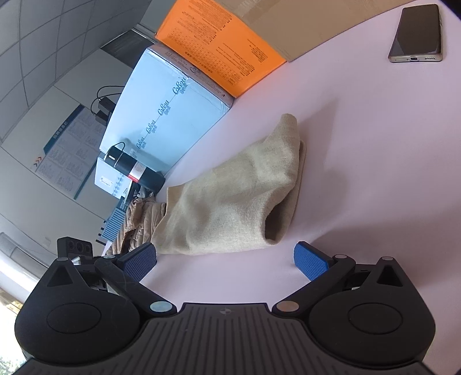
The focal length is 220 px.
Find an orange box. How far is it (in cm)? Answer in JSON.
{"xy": [219, 43], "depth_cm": 42.3}
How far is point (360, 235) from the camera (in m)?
0.119
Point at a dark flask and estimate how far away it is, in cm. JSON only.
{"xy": [135, 170], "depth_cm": 67.4}
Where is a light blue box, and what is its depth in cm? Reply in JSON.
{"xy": [161, 115], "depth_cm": 58.3}
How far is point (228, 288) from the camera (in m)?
0.193
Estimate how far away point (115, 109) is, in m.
0.581
